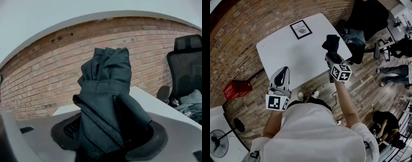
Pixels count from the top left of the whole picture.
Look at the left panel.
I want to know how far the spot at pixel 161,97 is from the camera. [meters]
~0.380 m.
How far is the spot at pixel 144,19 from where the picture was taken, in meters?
~0.479 m.
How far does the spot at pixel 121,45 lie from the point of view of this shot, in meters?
~0.549 m.
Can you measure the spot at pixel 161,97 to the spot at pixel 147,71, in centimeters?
~31.5 cm.
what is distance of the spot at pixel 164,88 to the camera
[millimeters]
~433 mm.
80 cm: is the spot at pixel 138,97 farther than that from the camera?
No.
